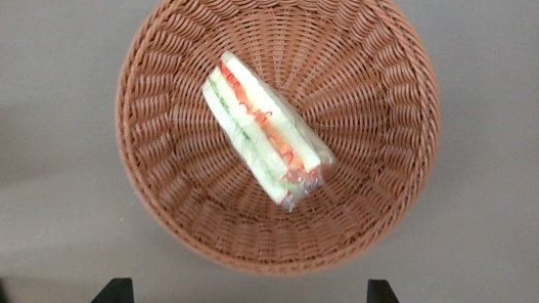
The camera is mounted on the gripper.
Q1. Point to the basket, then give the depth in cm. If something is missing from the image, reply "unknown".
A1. (158, 41), 35 cm

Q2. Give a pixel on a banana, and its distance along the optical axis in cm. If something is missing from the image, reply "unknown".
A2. unknown

